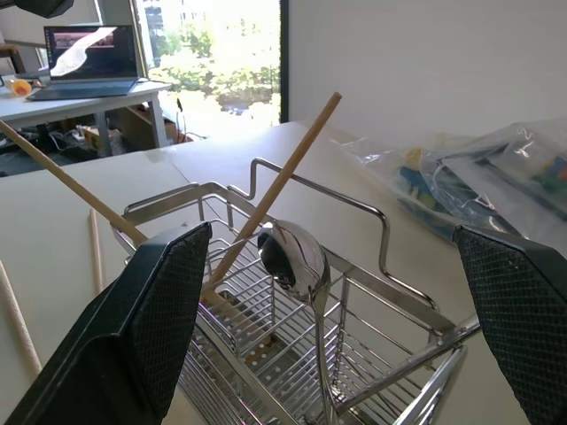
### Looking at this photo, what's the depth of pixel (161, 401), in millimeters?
68 millimeters.

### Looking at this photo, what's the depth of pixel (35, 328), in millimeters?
332 millimeters.

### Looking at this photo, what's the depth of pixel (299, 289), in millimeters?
185 millimeters.

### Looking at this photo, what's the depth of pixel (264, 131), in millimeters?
811 millimeters.

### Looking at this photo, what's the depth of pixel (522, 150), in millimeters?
449 millimeters.

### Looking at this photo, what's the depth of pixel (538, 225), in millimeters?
367 millimeters.

